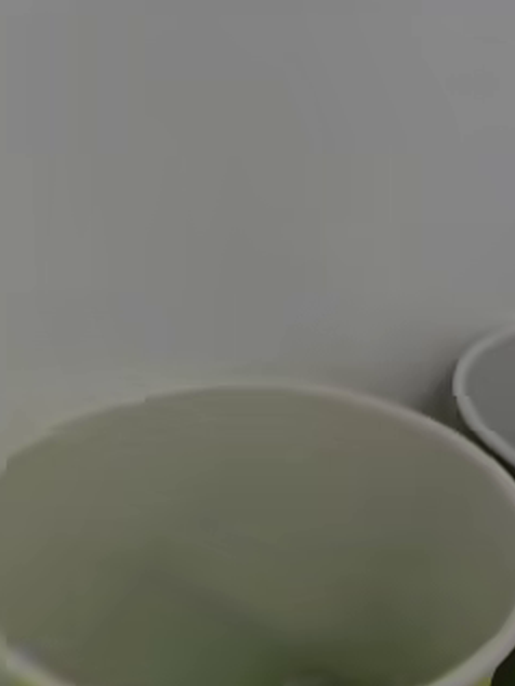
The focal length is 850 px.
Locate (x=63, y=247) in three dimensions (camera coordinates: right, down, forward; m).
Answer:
(-0.079, -0.038, 0.353)

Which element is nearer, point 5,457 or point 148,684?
point 5,457

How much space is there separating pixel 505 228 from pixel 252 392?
0.152 metres

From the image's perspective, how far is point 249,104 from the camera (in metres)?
0.365

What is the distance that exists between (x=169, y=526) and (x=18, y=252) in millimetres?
146

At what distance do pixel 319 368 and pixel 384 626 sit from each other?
12.9cm

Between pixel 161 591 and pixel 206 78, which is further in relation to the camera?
pixel 161 591

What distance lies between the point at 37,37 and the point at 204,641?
11.52 inches

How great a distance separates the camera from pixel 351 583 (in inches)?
15.98

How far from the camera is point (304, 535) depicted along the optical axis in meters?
0.408

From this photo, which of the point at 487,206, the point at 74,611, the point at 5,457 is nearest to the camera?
the point at 5,457

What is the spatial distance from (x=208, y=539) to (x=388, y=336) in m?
0.134

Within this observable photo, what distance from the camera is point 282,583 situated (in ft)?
1.380

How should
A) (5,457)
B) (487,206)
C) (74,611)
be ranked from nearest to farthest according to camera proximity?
(5,457) → (74,611) → (487,206)

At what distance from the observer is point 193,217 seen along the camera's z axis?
369mm

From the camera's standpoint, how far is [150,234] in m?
0.364

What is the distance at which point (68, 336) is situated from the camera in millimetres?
366

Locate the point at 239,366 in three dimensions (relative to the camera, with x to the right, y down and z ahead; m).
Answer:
(-0.009, 0.012, 0.402)

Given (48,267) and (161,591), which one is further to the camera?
(161,591)

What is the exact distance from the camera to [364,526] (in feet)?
1.280

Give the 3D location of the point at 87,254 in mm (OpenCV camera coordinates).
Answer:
(-70, -36, 357)

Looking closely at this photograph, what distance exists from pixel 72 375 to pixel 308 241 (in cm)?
12.1

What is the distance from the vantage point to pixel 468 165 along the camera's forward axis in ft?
1.342
